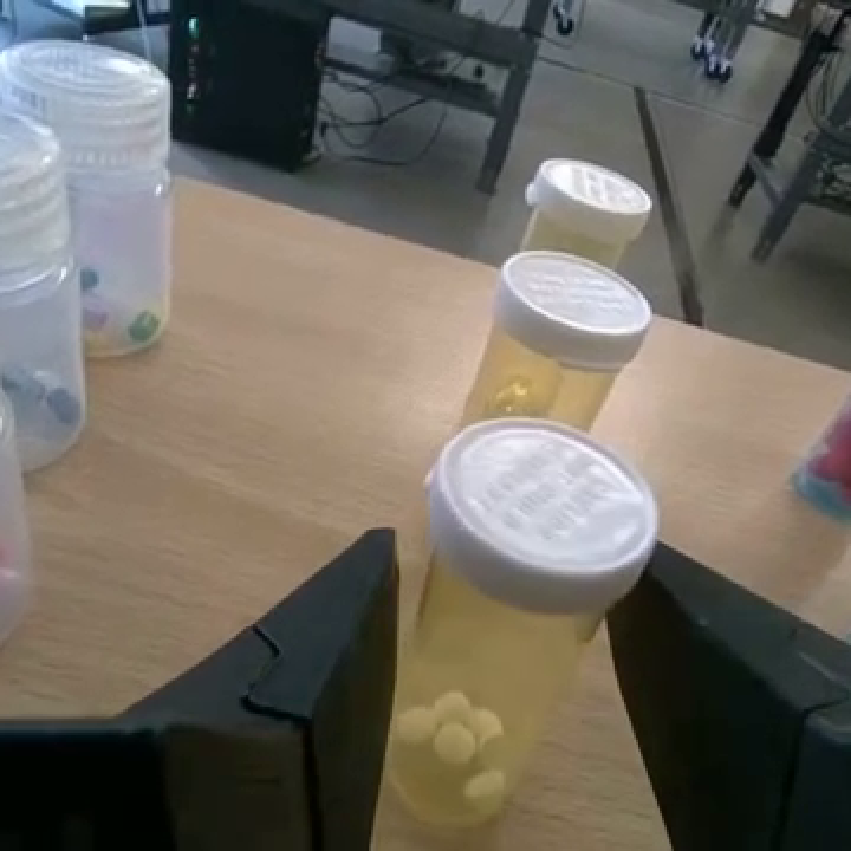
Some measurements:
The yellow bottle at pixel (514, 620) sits 30mm from the gripper's fingertips.
